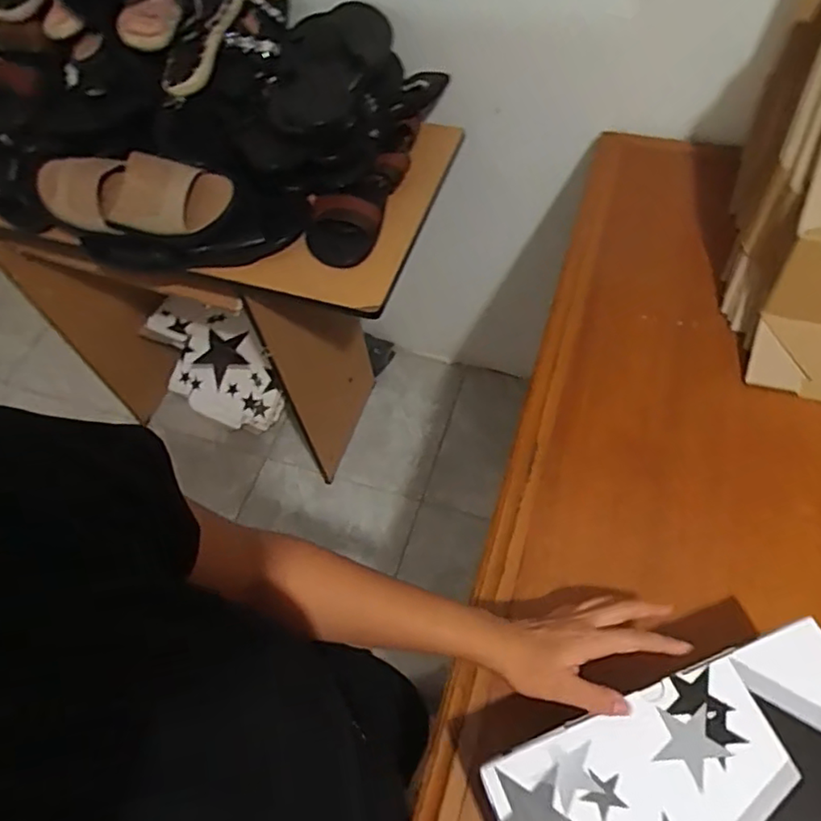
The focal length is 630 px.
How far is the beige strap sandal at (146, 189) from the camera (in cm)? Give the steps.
Edges: (35, 187), (233, 197)
Actual size ≈ 26.7 cm
Size in the image = √((233 - 35)² + (197 - 187)²) = 198 px
Depth = focal length · actual size / size in the image = 630 · 26.7 / 198 = 85.0 cm
